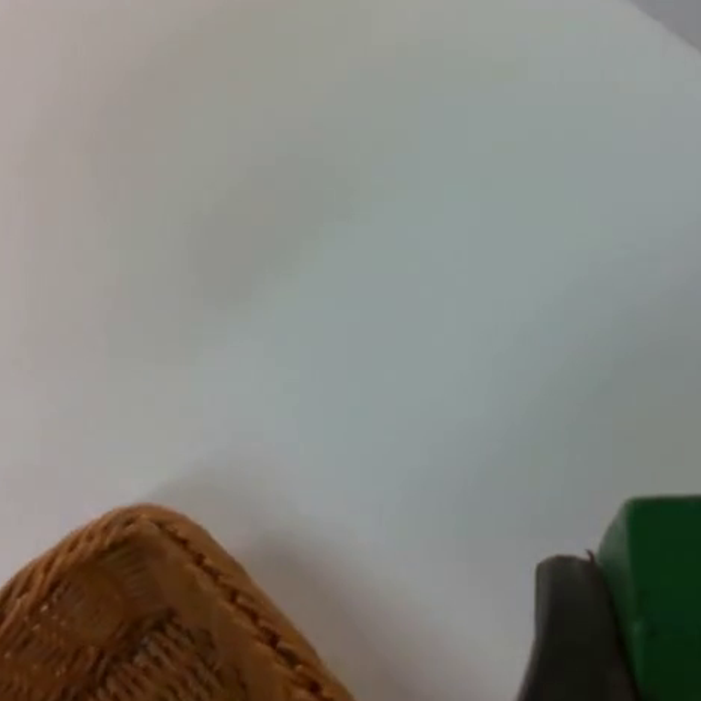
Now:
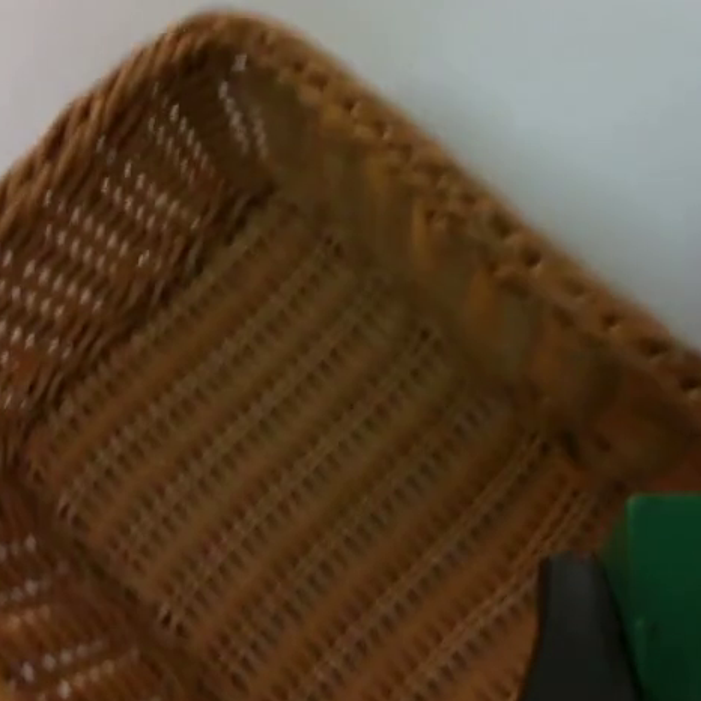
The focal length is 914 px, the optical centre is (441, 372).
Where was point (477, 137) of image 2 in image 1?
[342, 575]
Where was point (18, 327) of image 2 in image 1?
out of view
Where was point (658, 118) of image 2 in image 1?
[480, 574]
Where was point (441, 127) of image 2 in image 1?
[314, 563]
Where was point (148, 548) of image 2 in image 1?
out of view
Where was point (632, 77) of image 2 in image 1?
[463, 538]
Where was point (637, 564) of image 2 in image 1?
on the gripper
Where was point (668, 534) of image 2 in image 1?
on the gripper
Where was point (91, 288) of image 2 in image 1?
out of view
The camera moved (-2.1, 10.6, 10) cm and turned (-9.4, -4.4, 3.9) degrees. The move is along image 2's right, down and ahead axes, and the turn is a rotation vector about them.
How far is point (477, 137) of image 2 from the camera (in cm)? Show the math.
Same point in image 1: (342, 575)
Lens distortion: small
Corrected for the turn = (342, 575) rotated by (9.4, 4.4, -3.9) degrees = (423, 425)
Parallax in y = 425 - 137 = 288 px
Pixels from centre = 425 - 372 = 53 px
Depth = (focal length * move down - pixels from centre * move ahead) / parallax = (914 * 10.6 - 53 * 10) / 288 = (9688.4 - 530) / 288 = 9158.4 / 288 = 31.8 cm
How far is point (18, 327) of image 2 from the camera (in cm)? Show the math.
Same point in image 1: out of view, so can't triangulate
Estimated depth ≈ 29.1 cm
